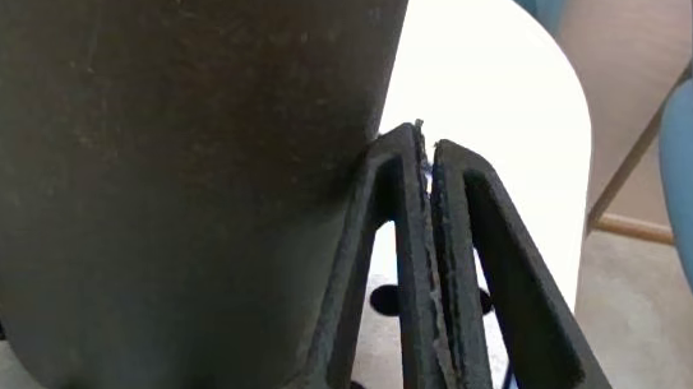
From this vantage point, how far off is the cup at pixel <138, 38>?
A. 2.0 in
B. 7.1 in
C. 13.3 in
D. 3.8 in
D
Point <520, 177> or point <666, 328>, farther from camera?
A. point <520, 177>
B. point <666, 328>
B
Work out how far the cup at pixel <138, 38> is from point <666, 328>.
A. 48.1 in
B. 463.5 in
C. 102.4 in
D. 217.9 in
A
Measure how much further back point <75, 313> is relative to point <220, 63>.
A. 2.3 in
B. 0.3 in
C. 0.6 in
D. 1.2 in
D
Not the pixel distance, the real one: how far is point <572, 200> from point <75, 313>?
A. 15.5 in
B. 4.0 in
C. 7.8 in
C
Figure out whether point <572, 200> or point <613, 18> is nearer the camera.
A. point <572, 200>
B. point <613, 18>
A
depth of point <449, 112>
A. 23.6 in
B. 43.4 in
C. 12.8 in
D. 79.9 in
C
